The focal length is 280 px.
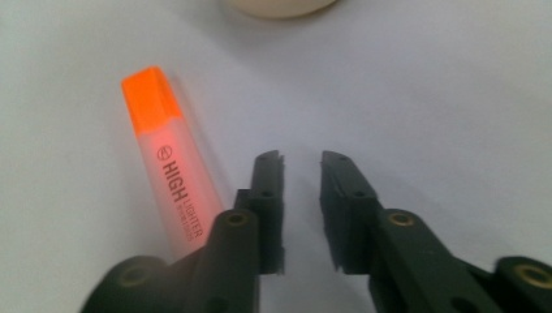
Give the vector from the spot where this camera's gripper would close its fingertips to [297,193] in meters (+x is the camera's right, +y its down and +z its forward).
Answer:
(0.001, 0.010, 0.015)

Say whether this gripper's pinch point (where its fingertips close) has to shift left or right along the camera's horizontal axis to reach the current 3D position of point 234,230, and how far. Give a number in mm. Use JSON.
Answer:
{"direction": "left", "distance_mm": 18}

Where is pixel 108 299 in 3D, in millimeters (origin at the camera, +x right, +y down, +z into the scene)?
(-30, 26, 51)

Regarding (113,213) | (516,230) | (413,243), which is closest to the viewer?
(413,243)

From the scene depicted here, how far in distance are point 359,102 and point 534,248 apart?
0.091m

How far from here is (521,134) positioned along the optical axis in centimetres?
12.7

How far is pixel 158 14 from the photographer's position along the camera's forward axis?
19.0cm

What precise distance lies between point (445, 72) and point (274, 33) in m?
0.097

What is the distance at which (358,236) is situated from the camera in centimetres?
7.3

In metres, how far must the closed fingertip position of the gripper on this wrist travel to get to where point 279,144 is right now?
0.030

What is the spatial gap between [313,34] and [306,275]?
131 mm

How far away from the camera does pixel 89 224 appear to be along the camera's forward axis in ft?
0.433

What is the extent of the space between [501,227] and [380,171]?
0.165 ft

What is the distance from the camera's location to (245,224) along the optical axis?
68mm

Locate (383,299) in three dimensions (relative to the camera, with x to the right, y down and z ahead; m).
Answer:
(0.025, 0.033, 0.065)

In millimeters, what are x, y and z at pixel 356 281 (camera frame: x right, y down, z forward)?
(31, 49, 110)

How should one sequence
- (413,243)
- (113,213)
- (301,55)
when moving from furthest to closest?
(301,55)
(113,213)
(413,243)

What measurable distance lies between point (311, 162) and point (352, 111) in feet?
0.112

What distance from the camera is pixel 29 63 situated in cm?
18.4

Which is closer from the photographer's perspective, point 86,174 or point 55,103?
point 86,174

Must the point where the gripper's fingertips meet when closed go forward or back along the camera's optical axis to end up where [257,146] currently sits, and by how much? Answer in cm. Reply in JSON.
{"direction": "forward", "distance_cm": 2.7}

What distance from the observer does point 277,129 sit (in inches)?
5.59

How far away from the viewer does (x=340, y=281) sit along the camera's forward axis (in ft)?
0.363

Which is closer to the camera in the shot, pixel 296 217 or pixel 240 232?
pixel 240 232

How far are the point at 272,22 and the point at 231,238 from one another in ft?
0.489

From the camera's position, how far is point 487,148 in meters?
0.126
